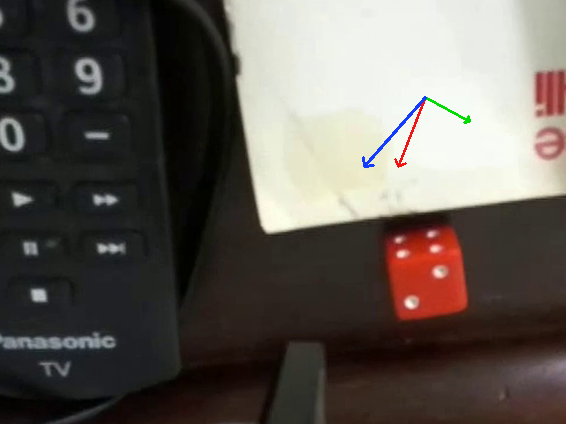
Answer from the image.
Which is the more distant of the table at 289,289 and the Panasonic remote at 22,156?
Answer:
the table
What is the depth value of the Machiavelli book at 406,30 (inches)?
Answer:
6.6 inches
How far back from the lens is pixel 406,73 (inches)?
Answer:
6.8 inches
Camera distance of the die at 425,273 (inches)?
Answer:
7.3 inches
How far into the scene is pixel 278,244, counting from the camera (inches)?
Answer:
7.5 inches
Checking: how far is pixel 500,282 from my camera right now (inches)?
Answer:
7.6 inches
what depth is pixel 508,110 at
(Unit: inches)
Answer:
6.9 inches
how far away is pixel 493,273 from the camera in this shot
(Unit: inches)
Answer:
7.6 inches
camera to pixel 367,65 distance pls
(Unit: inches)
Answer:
6.7 inches
